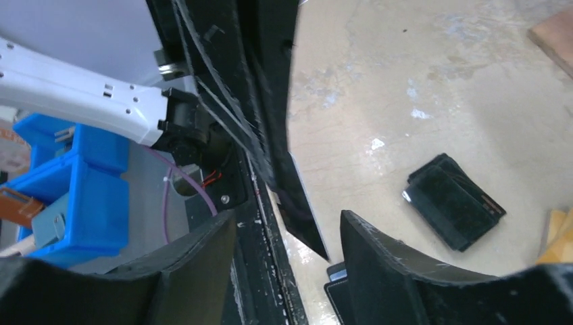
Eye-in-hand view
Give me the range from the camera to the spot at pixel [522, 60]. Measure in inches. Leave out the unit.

14.9

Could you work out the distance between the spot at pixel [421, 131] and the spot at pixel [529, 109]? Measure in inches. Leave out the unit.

4.9

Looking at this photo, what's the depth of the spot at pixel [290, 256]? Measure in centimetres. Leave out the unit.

41.4

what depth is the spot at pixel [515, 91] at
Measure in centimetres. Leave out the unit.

37.1

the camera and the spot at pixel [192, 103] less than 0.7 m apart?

Yes

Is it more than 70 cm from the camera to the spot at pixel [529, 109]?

No

